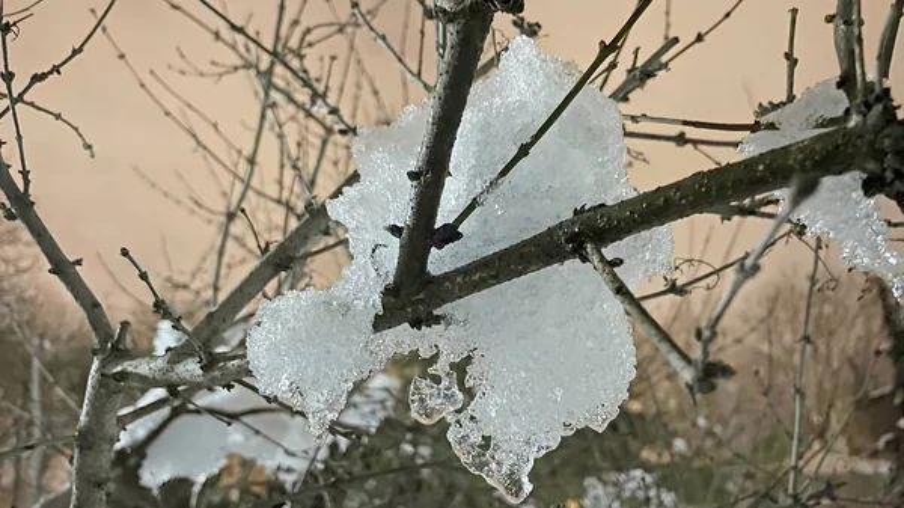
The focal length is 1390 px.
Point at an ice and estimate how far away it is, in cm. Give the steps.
Position in the image: (497, 327)
Edges: (321, 427), (588, 92)
Size in the image = sqrt((588 - 321)^2 + (427 - 92)^2) = 428 px
Physical size: about 15.0 cm
Distance from the camera = focal length * physical size / size in the image = 1390 * 15.0 / 428 = 48.7 cm
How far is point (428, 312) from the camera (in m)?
0.471
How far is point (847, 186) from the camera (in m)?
0.443
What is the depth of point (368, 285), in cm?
48.9
